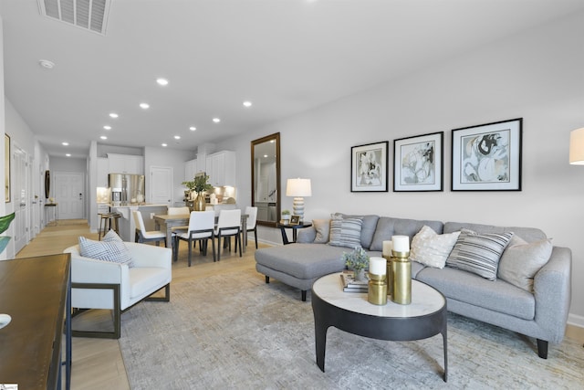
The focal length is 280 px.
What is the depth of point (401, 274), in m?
1.775
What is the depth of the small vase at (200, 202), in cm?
530.1
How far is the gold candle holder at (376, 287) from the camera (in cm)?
177.2
